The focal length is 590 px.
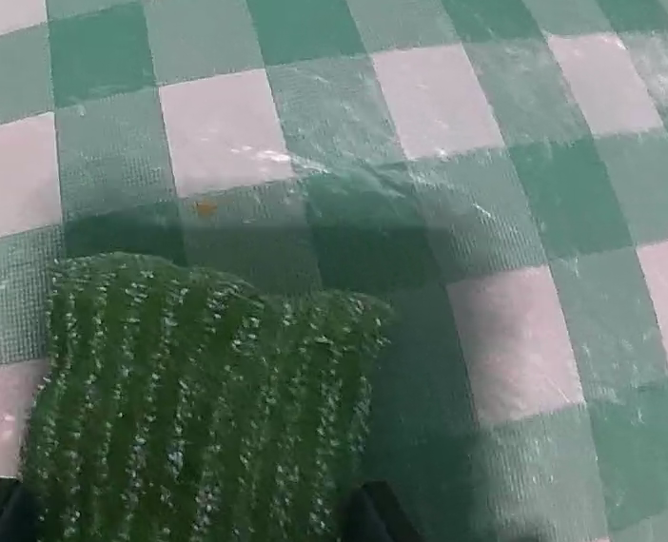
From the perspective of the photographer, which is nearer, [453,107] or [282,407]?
[282,407]

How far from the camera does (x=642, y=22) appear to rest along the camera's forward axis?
17.6 centimetres

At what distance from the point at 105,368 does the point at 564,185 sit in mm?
127

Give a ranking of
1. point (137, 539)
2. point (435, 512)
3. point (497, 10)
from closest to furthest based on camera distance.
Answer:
point (137, 539) < point (435, 512) < point (497, 10)

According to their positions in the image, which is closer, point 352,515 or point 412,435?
point 352,515

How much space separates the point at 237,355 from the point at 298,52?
90 millimetres

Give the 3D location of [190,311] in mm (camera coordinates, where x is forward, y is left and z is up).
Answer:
(119, 30, -8)

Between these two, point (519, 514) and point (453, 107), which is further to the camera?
point (453, 107)

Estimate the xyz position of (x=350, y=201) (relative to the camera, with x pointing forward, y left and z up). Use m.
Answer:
(0.147, -0.004, 0.017)

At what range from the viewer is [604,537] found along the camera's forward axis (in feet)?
0.409

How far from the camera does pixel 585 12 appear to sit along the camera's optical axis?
0.575 ft

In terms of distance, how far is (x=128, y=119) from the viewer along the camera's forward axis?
147mm

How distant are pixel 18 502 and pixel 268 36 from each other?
0.136 meters

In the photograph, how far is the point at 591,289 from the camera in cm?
14.5

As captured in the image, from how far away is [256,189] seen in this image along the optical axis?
145 mm

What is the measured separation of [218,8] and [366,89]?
0.164 ft

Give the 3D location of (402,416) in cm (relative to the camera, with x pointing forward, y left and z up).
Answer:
(13.0, -1.6, -3.2)

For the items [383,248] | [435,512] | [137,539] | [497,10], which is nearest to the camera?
[137,539]

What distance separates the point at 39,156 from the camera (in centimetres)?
14.0

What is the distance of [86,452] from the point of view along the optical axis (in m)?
0.105

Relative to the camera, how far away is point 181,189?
0.143 meters

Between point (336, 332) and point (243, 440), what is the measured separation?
2.9 centimetres

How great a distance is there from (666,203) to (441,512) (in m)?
0.111
